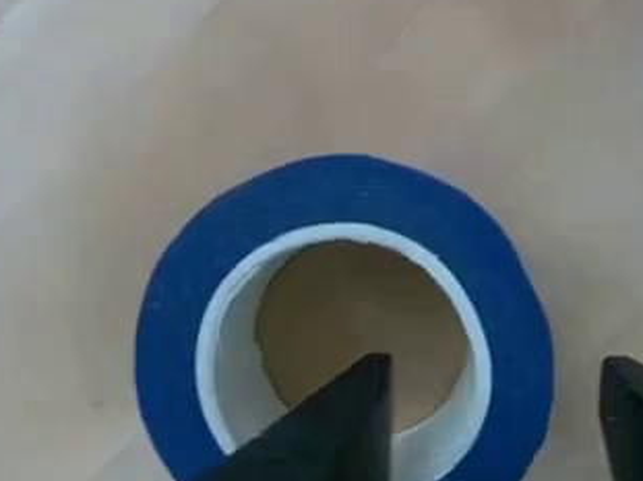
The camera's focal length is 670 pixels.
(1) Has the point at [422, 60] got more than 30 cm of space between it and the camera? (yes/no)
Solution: no
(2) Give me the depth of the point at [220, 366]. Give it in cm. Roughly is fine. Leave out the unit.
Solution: 10
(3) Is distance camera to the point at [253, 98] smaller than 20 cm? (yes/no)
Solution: yes
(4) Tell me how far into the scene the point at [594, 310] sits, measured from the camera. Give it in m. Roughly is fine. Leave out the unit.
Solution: 0.11
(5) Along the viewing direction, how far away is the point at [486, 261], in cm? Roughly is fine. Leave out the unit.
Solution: 9
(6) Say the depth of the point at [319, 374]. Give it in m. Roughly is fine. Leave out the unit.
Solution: 0.12
